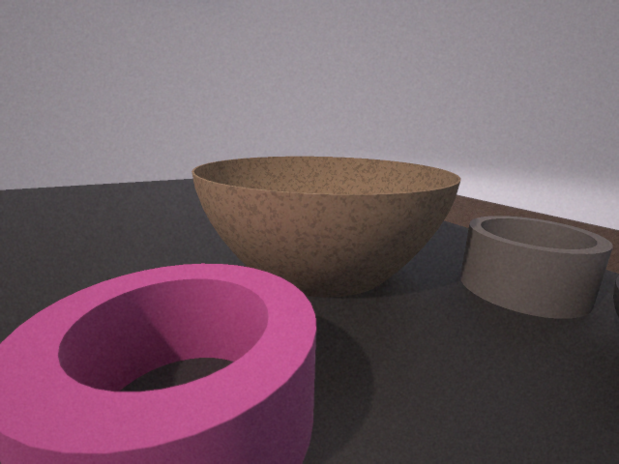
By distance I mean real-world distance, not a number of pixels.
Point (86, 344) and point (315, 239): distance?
12.0 centimeters
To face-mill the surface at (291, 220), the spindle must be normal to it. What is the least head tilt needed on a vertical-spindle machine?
74 degrees
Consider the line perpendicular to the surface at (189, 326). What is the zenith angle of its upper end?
90 degrees
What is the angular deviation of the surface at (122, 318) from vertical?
0 degrees
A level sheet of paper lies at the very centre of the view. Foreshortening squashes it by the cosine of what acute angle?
72 degrees
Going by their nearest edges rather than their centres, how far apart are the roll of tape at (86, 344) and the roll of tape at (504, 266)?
16.1 centimeters
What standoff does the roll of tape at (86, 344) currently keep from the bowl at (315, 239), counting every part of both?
2.7 centimeters
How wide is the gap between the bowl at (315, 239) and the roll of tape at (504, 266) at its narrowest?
2.4 centimeters
